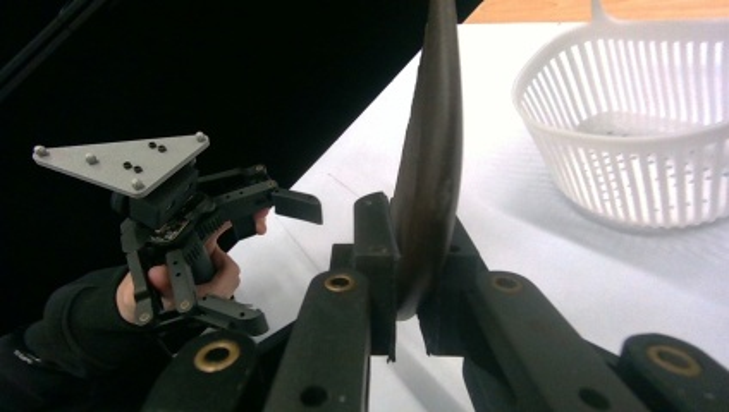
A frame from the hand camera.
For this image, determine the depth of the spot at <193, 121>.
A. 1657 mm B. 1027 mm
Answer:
B
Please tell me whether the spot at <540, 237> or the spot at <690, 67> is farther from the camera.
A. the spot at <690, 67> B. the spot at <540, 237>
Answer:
B
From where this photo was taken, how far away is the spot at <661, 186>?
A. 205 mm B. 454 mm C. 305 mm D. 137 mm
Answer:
A
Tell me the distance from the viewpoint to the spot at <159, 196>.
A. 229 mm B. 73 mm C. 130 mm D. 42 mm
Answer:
A
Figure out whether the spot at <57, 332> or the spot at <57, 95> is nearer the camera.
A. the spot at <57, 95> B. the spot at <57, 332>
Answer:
B
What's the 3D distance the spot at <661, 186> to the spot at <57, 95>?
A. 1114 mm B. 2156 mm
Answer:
A
